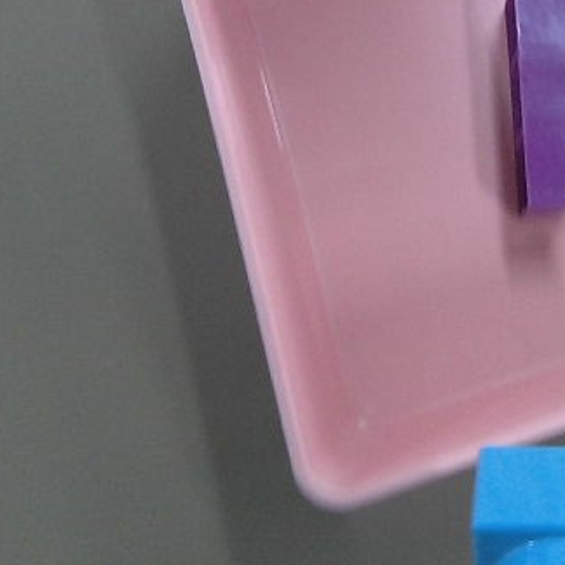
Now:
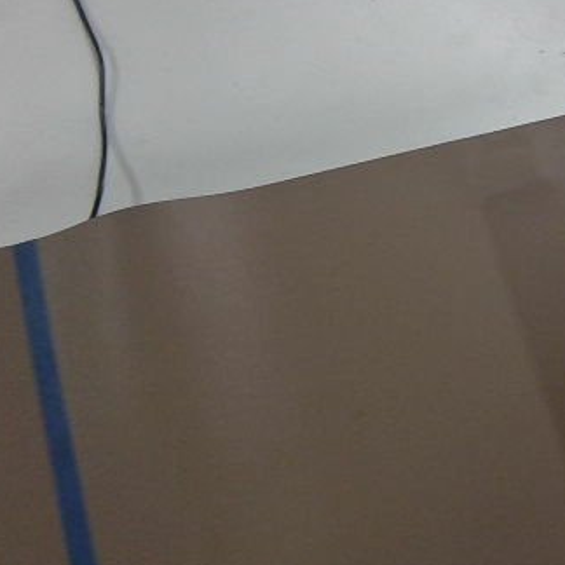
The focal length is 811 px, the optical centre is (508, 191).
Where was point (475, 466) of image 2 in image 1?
out of view
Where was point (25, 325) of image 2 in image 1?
out of view
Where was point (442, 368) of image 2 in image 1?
out of view
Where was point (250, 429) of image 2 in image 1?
out of view
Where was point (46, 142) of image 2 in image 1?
out of view
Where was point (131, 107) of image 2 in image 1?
out of view
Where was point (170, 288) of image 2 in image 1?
out of view
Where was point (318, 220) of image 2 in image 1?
out of view
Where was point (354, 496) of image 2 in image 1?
out of view
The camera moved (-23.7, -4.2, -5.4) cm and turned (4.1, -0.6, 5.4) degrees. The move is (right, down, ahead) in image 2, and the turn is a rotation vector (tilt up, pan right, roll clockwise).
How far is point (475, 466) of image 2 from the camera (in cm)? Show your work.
In image 1: out of view, so can't triangulate
Depth ~ 34.7 cm
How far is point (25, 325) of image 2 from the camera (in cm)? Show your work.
In image 1: out of view, so can't triangulate
Depth ~ 34.5 cm
